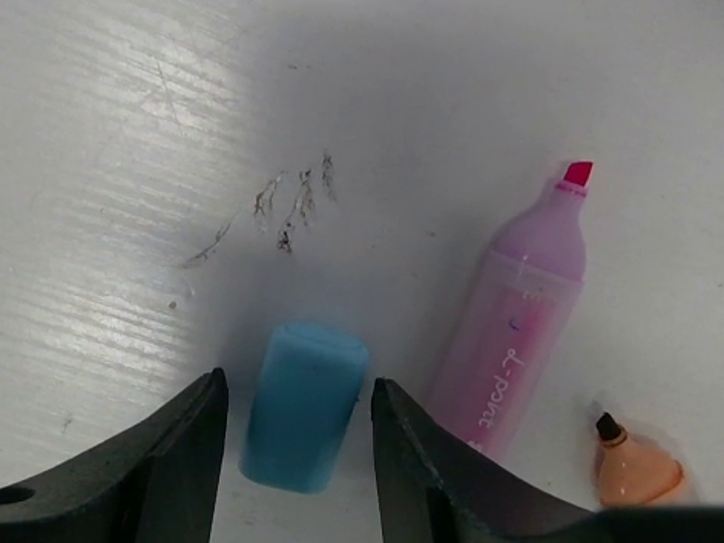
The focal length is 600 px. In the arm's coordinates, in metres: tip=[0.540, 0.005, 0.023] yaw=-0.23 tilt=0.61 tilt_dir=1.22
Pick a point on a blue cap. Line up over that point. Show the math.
Blue cap: pixel (313, 371)
Going straight down, the gripper lands at: (299, 389)
Offset right in the image ~ 0.003 m
Offset up in the image ~ 0.007 m
Image right, in the arm's axes = (cos(yaw), sin(yaw)) = (cos(-0.23), sin(-0.23)) = (0.974, -0.228)
Image up, in the arm's axes = (-sin(yaw), cos(yaw)) = (0.228, 0.974)
Move = offset right * image right + offset up * image up = 0.003 * (0.974, -0.228) + 0.007 * (0.228, 0.974) = (0.005, 0.006) m
Goal = tip + move = (0.540, 0.005) + (0.005, 0.006) = (0.545, 0.011) m
Length of the move = sqrt(0.005**2 + 0.006**2) = 0.008 m
Lined up before moving (within 0.02 m)? 0.008 < 0.02, so yes
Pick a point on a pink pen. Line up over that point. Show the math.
Pink pen: pixel (531, 276)
Going straight down, the gripper lands at: (299, 389)
Offset right in the image ~ 0.053 m
Offset up in the image ~ 0.030 m
Image right, in the arm's axes = (cos(yaw), sin(yaw)) = (cos(-0.23), sin(-0.23)) = (0.974, -0.228)
Image up, in the arm's axes = (-sin(yaw), cos(yaw)) = (0.228, 0.974)
Move = offset right * image right + offset up * image up = 0.053 * (0.974, -0.228) + 0.030 * (0.228, 0.974) = (0.058, 0.017) m
Goal = tip + move = (0.540, 0.005) + (0.058, 0.017) = (0.598, 0.022) m
Length of the move = sqrt(0.058**2 + 0.017**2) = 0.060 m
Lined up before moving (within 0.02 m)? 0.060 >= 0.02, so no
